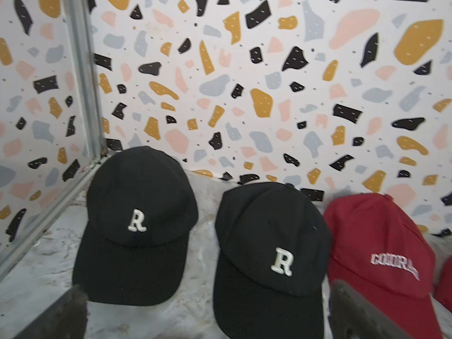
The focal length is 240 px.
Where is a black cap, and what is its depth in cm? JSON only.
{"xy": [141, 200], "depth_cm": 37.1}
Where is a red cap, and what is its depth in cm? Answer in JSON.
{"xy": [383, 258], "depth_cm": 37.0}
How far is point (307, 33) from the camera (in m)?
0.404
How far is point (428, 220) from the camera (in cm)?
52.4
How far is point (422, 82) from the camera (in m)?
0.401
